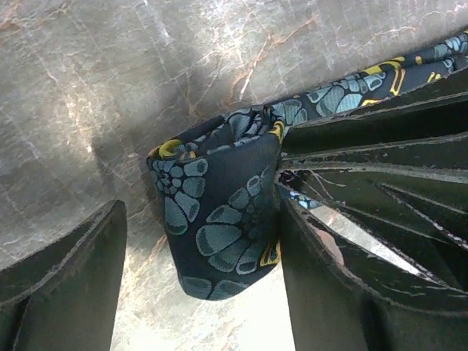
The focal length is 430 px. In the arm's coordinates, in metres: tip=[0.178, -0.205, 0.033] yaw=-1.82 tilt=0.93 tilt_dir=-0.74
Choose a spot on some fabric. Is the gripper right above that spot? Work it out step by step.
Fabric: at (213, 166)
Going straight down, the gripper lands at: (201, 209)
Gap right in the image ≈ -0.008 m, after correcting for the viewing angle (in raw pixels, the point is right of the landing spot)
Gap up in the image ≈ 0.018 m
Image right, in the arm's axes = (cos(yaw), sin(yaw)) = (cos(-1.82), sin(-1.82)) = (-0.247, -0.969)
Image up, in the arm's axes = (-sin(yaw), cos(yaw)) = (0.969, -0.247)
Move = gap right × image right + gap up × image up = -0.008 × (-0.247, -0.969) + 0.018 × (0.969, -0.247) = (0.019, 0.003) m
Goal = tip + move = (0.178, -0.205) + (0.019, 0.003) = (0.197, -0.202) m
Length of the move = √(0.019² + 0.003²) = 0.019 m
Lined up (within 0.02 m)? 0.019 < 0.02, so yes
